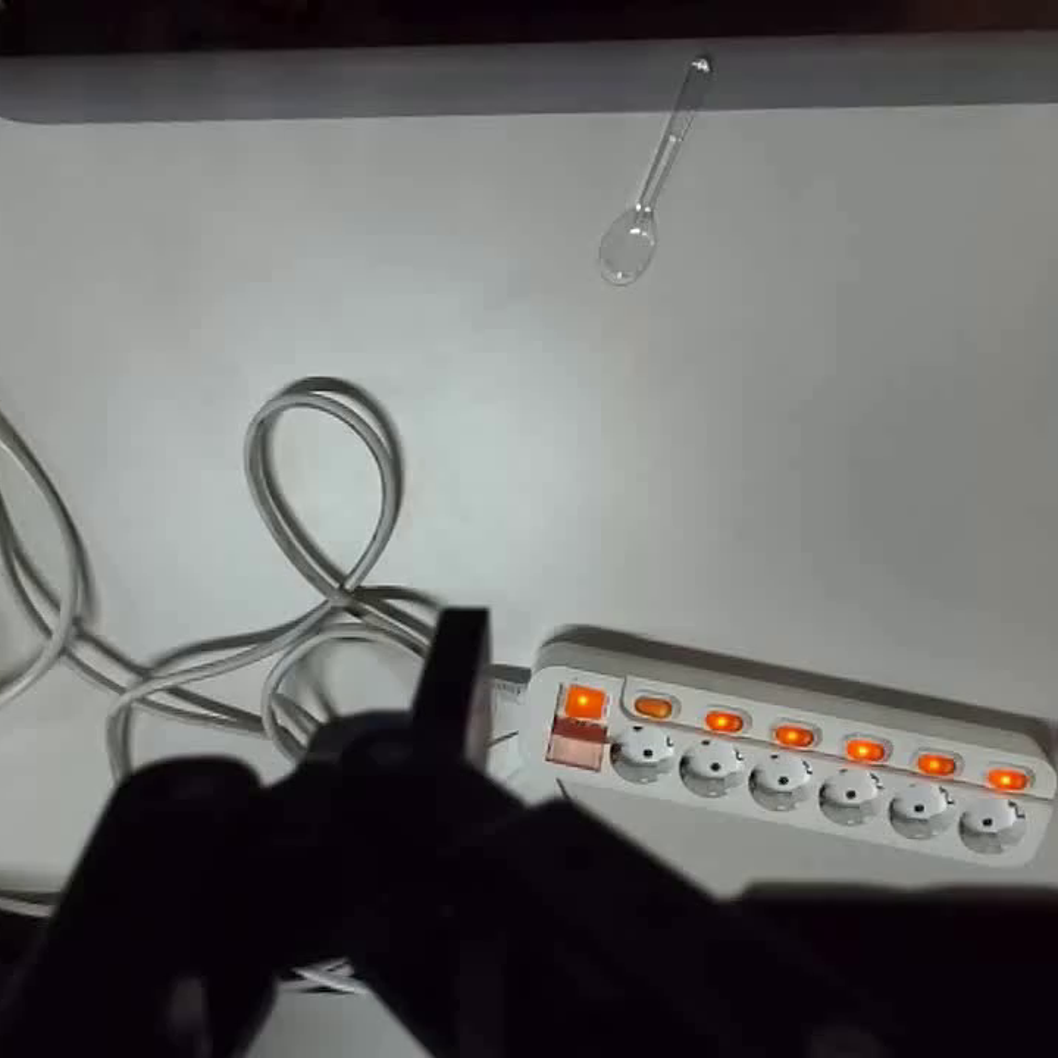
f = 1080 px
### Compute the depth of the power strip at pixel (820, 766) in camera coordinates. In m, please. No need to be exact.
about 0.64 meters

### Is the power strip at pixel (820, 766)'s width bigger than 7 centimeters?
yep

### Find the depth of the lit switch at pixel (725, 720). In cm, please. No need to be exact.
about 63 centimeters

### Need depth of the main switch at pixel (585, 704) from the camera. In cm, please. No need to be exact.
about 63 centimeters

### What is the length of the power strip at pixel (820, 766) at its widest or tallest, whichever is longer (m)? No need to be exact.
about 0.32 meters

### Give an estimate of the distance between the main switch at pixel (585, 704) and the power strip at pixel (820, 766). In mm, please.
about 143 millimeters

